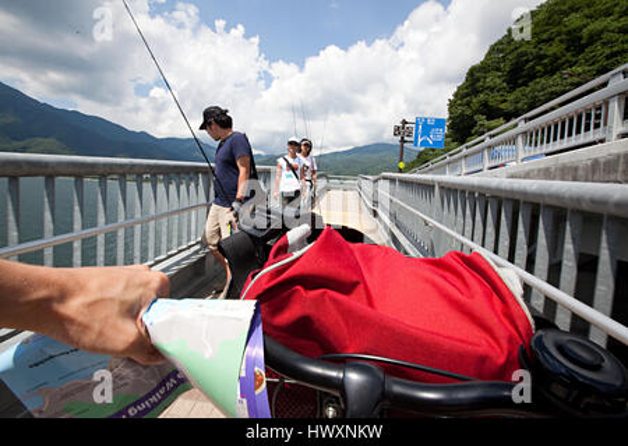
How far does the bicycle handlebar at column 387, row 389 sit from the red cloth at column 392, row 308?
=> 0.154 m
